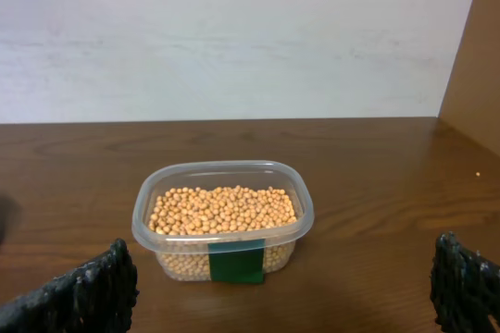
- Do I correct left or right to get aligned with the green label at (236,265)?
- left
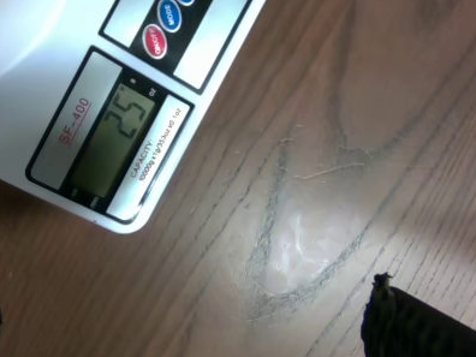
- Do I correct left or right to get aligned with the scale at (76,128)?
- left
